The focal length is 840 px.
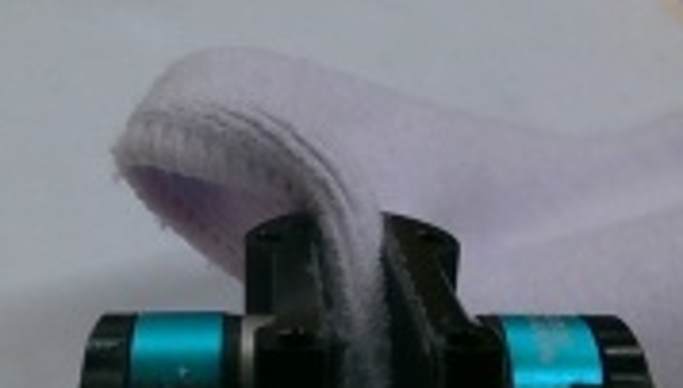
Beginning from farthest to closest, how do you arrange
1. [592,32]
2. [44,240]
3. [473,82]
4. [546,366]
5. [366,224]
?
[592,32], [473,82], [44,240], [366,224], [546,366]

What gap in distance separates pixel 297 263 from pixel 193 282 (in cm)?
11.7

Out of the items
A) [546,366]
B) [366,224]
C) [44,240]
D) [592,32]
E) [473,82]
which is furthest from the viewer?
[592,32]

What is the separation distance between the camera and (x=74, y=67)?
0.246 m

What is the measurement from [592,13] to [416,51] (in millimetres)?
146

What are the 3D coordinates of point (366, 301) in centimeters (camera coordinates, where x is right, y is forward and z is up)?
(0.3, 9.4, -1.2)

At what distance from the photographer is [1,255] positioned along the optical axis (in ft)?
0.608

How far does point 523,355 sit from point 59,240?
0.471ft

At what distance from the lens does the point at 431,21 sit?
0.364m

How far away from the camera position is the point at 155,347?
0.260ft

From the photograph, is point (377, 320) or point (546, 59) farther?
point (546, 59)

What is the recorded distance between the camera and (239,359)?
0.258ft

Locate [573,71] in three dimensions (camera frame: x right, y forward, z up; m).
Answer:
(0.101, 0.383, 0.054)

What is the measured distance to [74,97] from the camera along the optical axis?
0.773ft

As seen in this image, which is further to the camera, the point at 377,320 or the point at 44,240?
the point at 44,240

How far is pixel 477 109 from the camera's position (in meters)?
0.323

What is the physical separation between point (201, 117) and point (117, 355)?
39 millimetres

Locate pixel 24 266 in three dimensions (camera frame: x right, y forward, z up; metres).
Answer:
(-0.073, 0.186, -0.017)

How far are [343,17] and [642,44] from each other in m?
0.182

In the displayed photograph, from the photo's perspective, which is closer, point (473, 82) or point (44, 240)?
point (44, 240)

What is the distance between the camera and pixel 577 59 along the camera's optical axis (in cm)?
39.4

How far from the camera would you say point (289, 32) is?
1.017 feet
